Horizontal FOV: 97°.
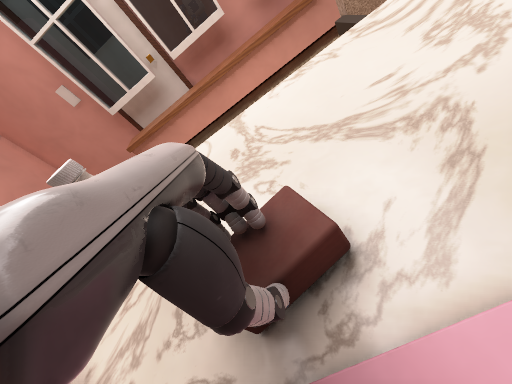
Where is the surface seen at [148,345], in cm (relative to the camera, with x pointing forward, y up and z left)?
(32.2, -21.9, 15.3)

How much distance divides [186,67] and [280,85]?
265.2 cm

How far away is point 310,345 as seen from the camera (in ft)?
0.686

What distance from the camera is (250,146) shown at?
50.7cm

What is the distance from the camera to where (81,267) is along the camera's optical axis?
6.7 cm

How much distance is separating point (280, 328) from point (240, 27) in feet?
10.428

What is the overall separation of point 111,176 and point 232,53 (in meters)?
3.030

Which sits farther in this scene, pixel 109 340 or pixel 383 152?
pixel 109 340

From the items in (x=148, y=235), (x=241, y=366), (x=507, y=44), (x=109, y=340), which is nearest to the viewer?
(x=148, y=235)

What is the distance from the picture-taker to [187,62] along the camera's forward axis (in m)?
2.748

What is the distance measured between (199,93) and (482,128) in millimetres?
2705

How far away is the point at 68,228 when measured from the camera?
7.0 cm

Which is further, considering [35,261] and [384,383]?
[384,383]

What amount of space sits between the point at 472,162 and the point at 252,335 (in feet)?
0.946

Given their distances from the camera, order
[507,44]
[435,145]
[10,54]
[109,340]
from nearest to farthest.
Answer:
[435,145] → [507,44] → [109,340] → [10,54]

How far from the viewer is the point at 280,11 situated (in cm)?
262.3

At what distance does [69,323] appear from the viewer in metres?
0.062

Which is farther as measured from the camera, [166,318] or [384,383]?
[166,318]

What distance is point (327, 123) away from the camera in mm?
398

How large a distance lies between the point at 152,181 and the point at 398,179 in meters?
0.262

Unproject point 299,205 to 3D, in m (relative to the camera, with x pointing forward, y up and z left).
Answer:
(0.252, -0.015, -0.049)

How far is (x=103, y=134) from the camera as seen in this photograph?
306.0cm

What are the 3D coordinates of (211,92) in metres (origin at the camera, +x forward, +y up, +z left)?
(2.634, 1.161, 0.519)
